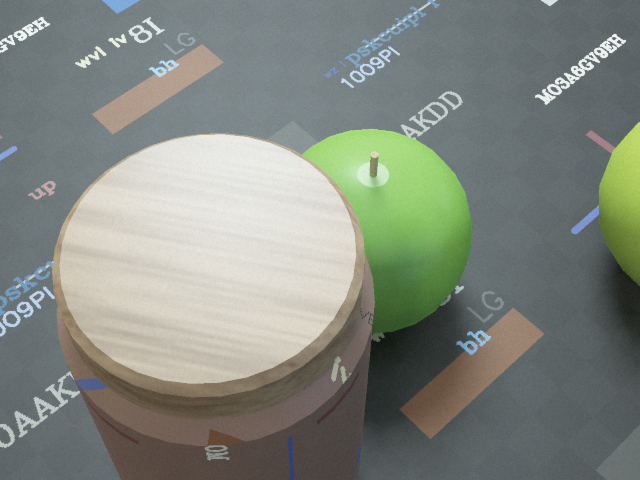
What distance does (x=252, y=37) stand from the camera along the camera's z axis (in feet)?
1.450

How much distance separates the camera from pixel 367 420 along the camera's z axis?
34.2 centimetres

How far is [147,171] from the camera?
0.225m

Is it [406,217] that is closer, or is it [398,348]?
[406,217]

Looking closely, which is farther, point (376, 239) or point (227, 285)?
point (376, 239)

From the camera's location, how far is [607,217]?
34.7cm

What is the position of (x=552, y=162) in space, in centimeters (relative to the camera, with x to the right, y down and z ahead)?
(9.4, -3.1, 40.4)

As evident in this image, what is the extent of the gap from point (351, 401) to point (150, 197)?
6.6 cm

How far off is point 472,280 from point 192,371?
0.194m

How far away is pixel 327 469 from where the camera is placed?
0.252 metres

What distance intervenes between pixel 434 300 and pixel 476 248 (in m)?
0.058

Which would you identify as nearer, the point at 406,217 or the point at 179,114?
the point at 406,217

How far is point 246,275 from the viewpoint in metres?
0.210

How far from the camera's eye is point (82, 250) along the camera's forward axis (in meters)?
0.214

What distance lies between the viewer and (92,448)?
0.337 meters

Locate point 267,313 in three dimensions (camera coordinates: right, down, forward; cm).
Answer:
(-1.1, 1.5, 20.5)

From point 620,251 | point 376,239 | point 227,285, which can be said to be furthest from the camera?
point 620,251

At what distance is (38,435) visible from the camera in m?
0.339

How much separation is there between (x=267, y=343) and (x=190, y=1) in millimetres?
288

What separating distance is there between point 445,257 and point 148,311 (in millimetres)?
139

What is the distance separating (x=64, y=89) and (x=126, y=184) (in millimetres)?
218

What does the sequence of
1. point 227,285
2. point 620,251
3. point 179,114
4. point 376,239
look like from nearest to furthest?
point 227,285
point 376,239
point 620,251
point 179,114

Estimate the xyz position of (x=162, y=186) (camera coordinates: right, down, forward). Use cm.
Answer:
(-3.5, -1.2, 22.3)
